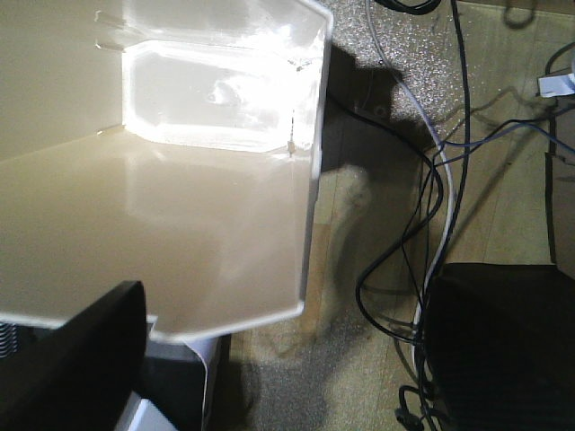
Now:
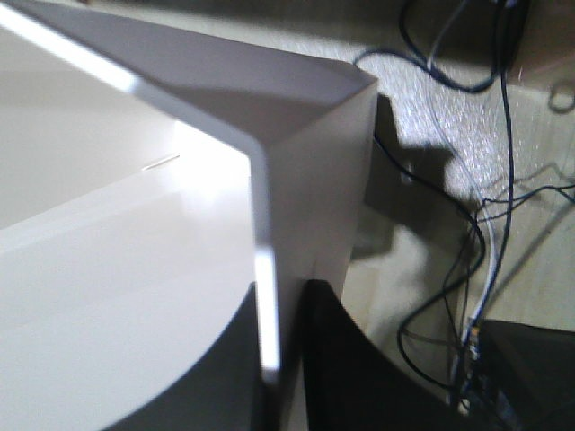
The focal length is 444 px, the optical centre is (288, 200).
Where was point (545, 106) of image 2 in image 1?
[501, 21]
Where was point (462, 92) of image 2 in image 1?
[407, 14]
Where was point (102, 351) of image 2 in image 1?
out of view
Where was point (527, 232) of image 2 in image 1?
[486, 166]
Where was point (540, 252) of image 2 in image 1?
[500, 187]
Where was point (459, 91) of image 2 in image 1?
[404, 12]
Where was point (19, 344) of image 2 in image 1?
out of view
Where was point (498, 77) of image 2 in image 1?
out of view
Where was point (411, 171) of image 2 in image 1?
[357, 111]
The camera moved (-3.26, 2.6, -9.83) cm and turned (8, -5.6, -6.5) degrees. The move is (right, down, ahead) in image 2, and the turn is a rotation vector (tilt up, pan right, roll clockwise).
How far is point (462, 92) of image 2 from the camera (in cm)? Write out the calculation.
Same point in image 1: (407, 14)
Lens distortion: small
With the camera's turn undone = (407, 14) rotated by (-8, 5.6, 6.5) degrees = (465, 95)
Parallax in x = 465 - 462 = 3 px, too small to triangulate
Estimated depth ≈ 72.1 cm
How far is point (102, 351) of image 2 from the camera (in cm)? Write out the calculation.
Same point in image 1: out of view, so can't triangulate
Estimated depth ≈ 26.9 cm
